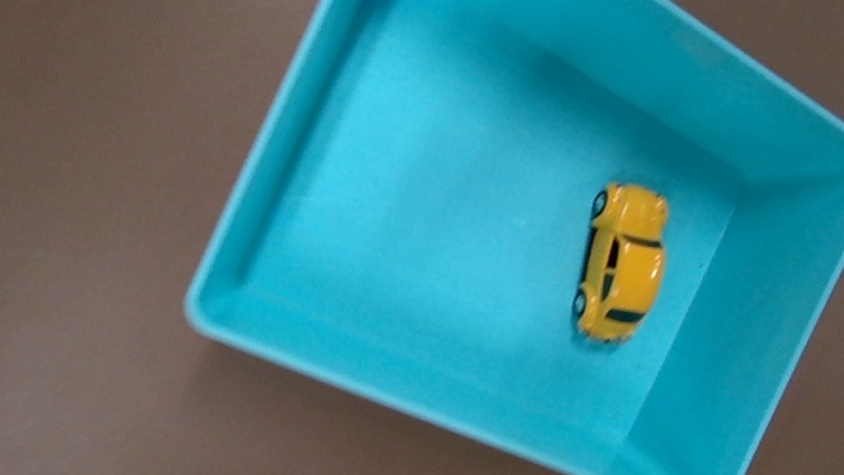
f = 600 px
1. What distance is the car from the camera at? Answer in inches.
15.2 inches from the camera.
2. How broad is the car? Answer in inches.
About 2.0 inches, judging by the image.
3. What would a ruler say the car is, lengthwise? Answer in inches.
around 4.2 inches
